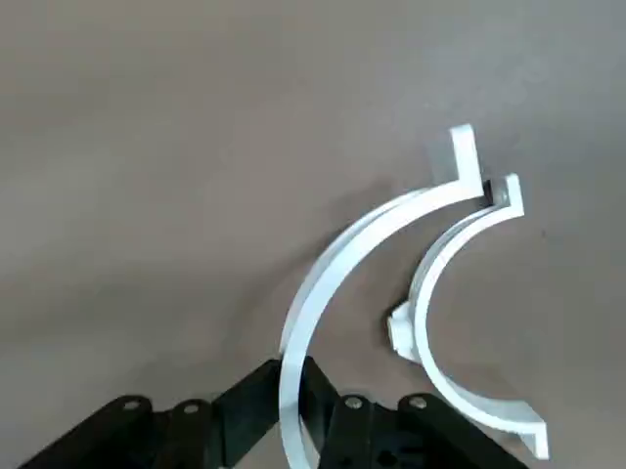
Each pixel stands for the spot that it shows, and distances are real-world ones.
The Euclidean distance from the spot at pixel 599,353 to the spot at pixel 24,293 measures thirteen inches.
Looking through the camera, the spot at pixel 599,353 is about eight inches away.
From the viewpoint of this photo, the spot at pixel 496,283 is eight inches away.
